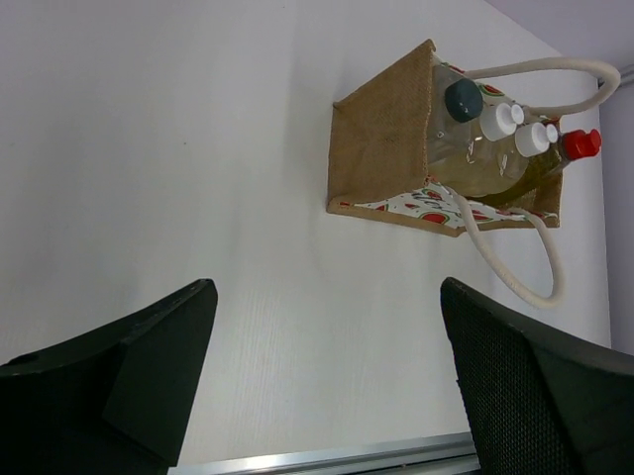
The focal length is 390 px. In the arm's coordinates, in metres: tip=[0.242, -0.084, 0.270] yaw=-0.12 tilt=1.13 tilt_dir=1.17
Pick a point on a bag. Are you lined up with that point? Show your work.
Bag: pixel (379, 182)
Going straight down, the gripper lands at: (189, 301)
Error right in the picture ≈ 0.154 m
Error up in the picture ≈ 0.116 m
Picture right, in the arm's axes = (cos(yaw), sin(yaw)) = (cos(-0.12), sin(-0.12)) = (0.993, -0.120)
Picture up, in the arm's axes = (-sin(yaw), cos(yaw)) = (0.120, 0.993)
Move = error right × picture right + error up × picture up = 0.154 × (0.993, -0.120) + 0.116 × (0.120, 0.993) = (0.167, 0.097) m
Target = tip + move = (0.242, -0.084) + (0.167, 0.097) = (0.409, 0.013) m
Length of the move = √(0.167² + 0.097²) = 0.193 m
Lined up (within 0.02 m)? 0.193 ≥ 0.02, so no
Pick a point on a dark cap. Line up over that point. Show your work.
Dark cap: pixel (463, 96)
Going straight down, the gripper lands at: (189, 301)
Error right in the picture ≈ 0.175 m
Error up in the picture ≈ 0.170 m
Picture right, in the arm's axes = (cos(yaw), sin(yaw)) = (cos(-0.12), sin(-0.12)) = (0.993, -0.120)
Picture up, in the arm's axes = (-sin(yaw), cos(yaw)) = (0.120, 0.993)
Move = error right × picture right + error up × picture up = 0.175 × (0.993, -0.120) + 0.170 × (0.120, 0.993) = (0.194, 0.148) m
Target = tip + move = (0.242, -0.084) + (0.194, 0.148) = (0.436, 0.064) m
Length of the move = √(0.194² + 0.148²) = 0.244 m
Lined up already (within 0.02 m)? 0.244 ≥ 0.02, so no
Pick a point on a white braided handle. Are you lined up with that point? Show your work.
White braided handle: pixel (601, 69)
Going straight down, the gripper lands at: (189, 301)
Error right in the picture ≈ 0.253 m
Error up in the picture ≈ 0.180 m
Picture right, in the arm's axes = (cos(yaw), sin(yaw)) = (cos(-0.12), sin(-0.12)) = (0.993, -0.120)
Picture up, in the arm's axes = (-sin(yaw), cos(yaw)) = (0.120, 0.993)
Move = error right × picture right + error up × picture up = 0.253 × (0.993, -0.120) + 0.180 × (0.120, 0.993) = (0.273, 0.148) m
Target = tip + move = (0.242, -0.084) + (0.273, 0.148) = (0.515, 0.064) m
Length of the move = √(0.273² + 0.148²) = 0.311 m
Lined up (within 0.02 m)? 0.311 ≥ 0.02, so no
